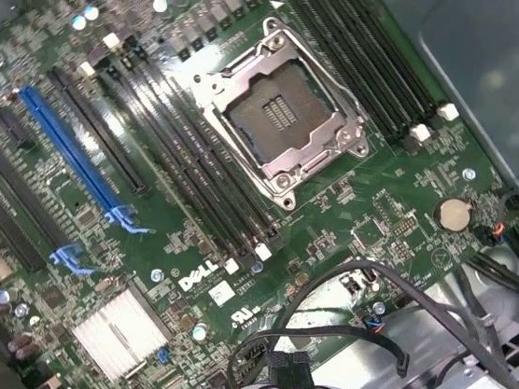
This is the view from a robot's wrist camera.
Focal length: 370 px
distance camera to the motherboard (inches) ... 8.9
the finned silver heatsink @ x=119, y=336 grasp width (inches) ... 1.6
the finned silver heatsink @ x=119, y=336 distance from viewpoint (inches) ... 8.7
